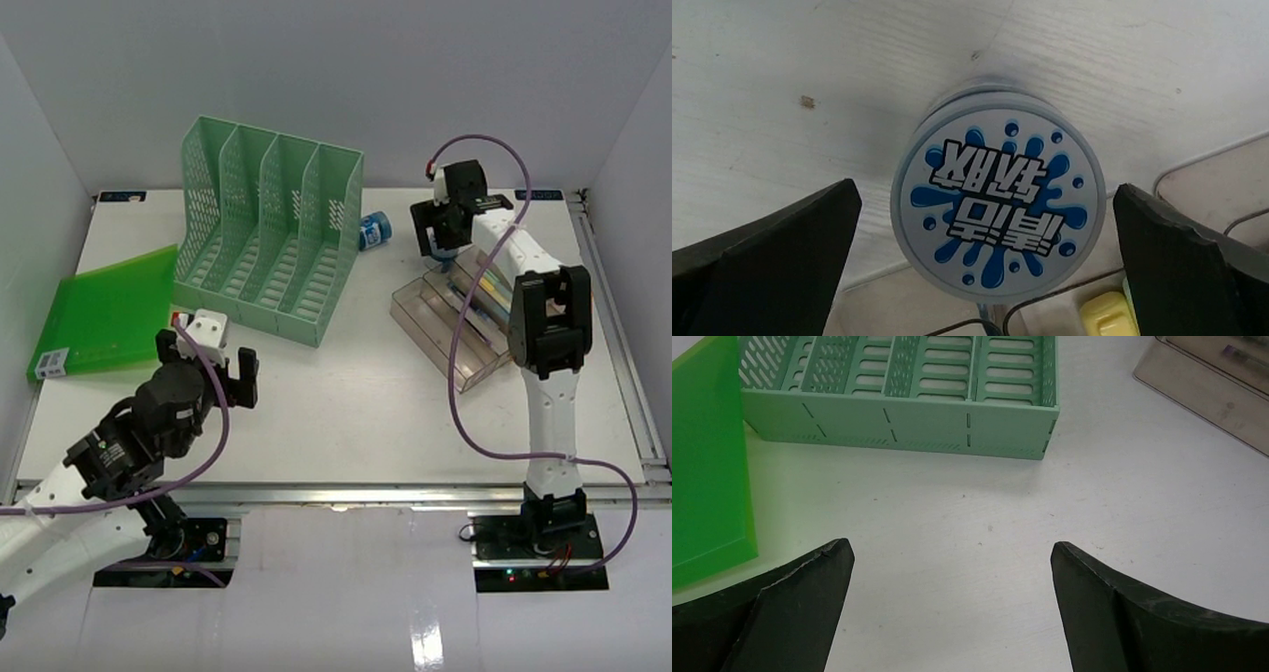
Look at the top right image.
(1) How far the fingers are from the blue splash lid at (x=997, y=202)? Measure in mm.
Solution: 19 mm
